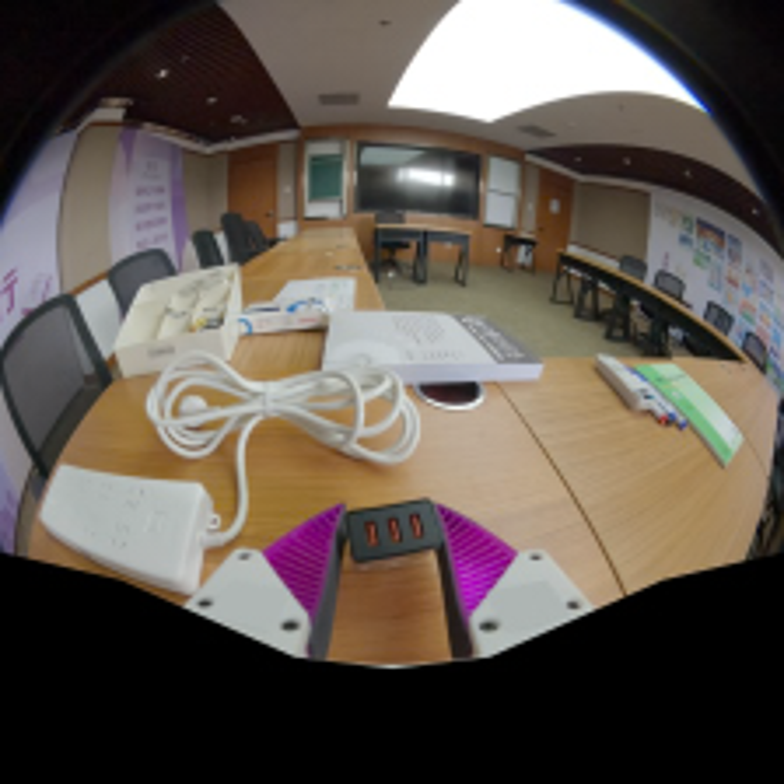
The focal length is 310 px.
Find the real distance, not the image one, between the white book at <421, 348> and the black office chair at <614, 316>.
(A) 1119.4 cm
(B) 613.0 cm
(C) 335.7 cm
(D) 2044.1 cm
(C) 335.7 cm
